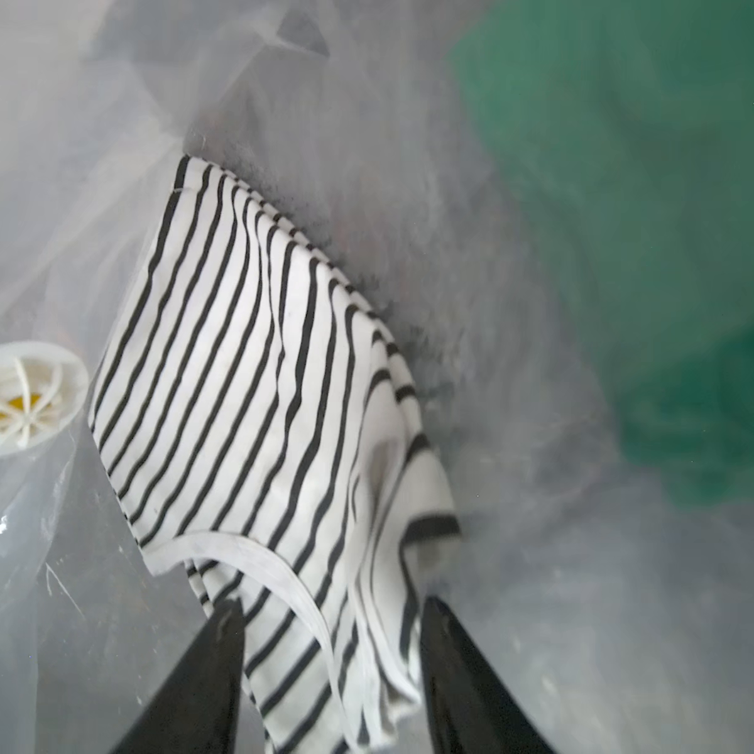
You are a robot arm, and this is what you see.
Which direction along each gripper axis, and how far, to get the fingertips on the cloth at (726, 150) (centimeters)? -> 11.8 centimeters right, 8.8 centimeters up and 8.5 centimeters forward, gripper frame.
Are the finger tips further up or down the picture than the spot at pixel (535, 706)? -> The finger tips are further up in the picture.
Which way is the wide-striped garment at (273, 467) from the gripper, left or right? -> Left.
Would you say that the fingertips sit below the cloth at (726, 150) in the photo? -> Yes.
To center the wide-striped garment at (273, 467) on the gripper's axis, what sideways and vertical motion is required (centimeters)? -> The in-plane displacement from the gripper axis to the wide-striped garment at (273, 467) amounts to 3.8 centimeters left and 5.2 centimeters down.
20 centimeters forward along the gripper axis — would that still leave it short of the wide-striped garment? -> No.
